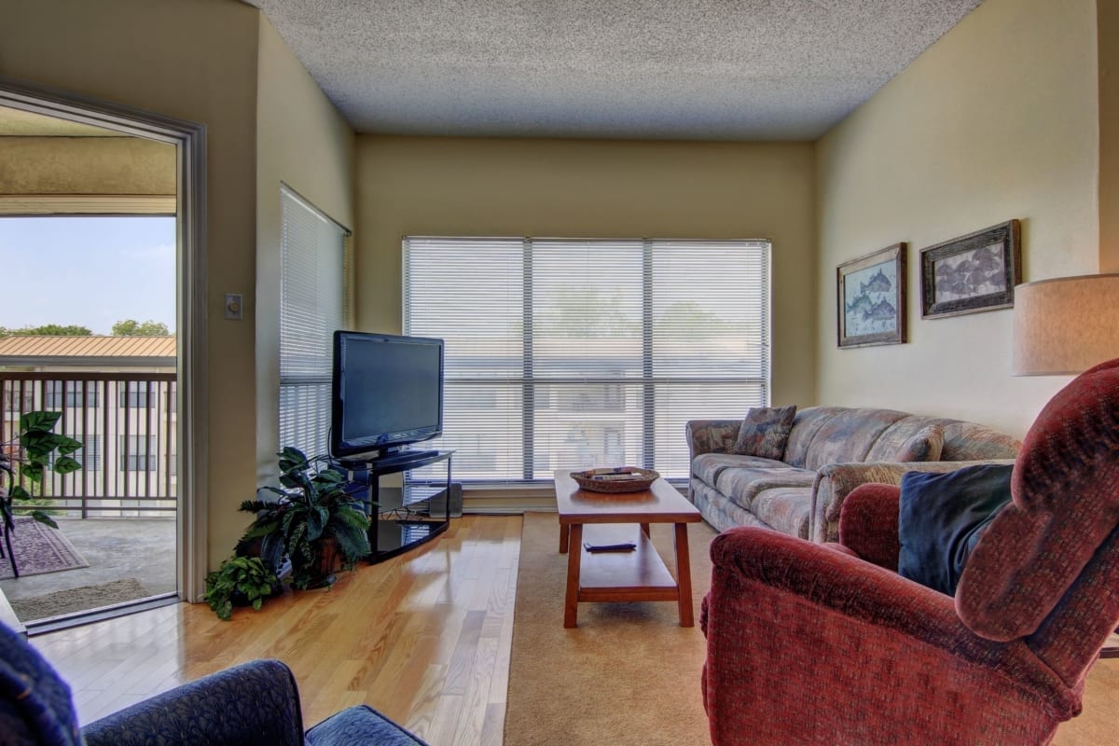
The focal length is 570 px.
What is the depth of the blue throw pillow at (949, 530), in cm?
126.8
